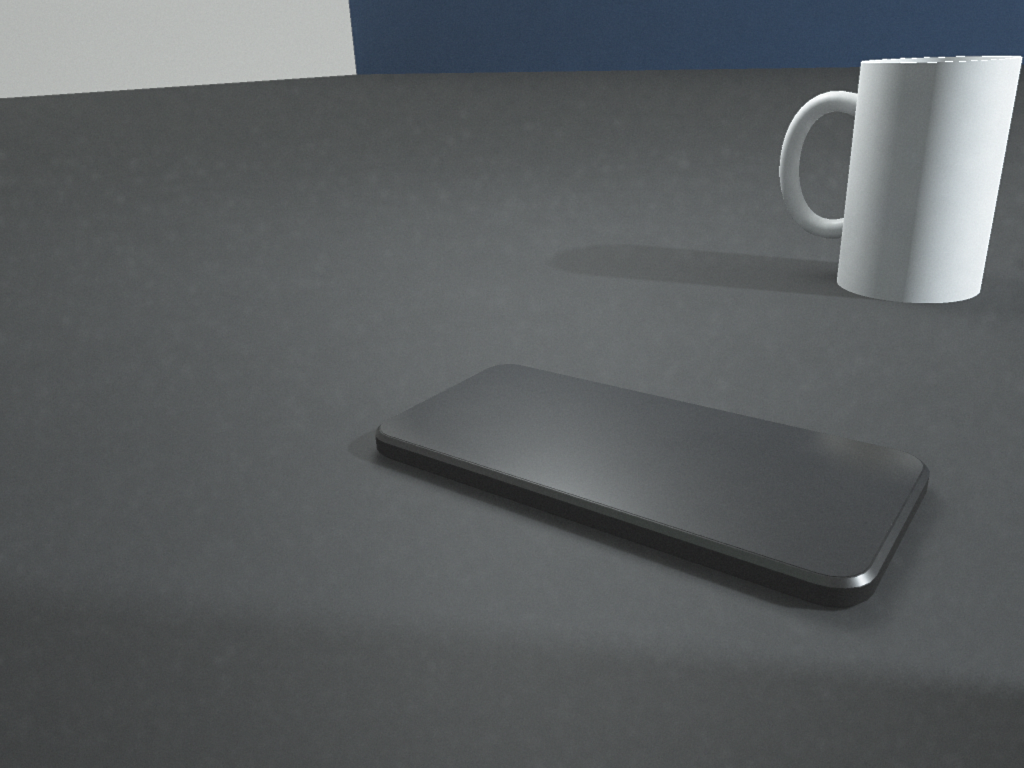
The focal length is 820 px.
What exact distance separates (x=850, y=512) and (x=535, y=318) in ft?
0.691

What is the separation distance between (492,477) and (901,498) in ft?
0.361

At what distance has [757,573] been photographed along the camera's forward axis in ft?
0.637

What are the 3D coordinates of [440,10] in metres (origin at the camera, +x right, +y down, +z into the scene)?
(-0.370, -1.934, 4.246)

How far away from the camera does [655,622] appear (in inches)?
7.31

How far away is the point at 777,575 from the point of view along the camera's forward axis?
0.627ft

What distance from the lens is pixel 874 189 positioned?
1.272 ft

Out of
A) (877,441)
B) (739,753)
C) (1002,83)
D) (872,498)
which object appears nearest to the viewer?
(739,753)

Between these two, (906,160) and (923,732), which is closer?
(923,732)

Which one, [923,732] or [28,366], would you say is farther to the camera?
[28,366]

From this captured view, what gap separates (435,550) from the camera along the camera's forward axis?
8.51 inches

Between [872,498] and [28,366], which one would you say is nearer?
[872,498]

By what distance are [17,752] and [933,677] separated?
0.182 meters

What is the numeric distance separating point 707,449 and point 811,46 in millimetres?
3151

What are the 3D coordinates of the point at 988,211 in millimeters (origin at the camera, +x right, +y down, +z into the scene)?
(222, -80, 382)

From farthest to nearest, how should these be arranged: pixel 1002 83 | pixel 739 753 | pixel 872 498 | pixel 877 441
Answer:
pixel 1002 83 > pixel 877 441 > pixel 872 498 > pixel 739 753

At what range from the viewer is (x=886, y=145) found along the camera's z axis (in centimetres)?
37.7

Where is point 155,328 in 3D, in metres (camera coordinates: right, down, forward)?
(-0.177, -0.027, 0.406)

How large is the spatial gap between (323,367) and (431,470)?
0.113m

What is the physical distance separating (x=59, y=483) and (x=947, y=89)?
381mm

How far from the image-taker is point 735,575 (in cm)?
19.8

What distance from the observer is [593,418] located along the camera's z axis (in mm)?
268

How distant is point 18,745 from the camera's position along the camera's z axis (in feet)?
0.525
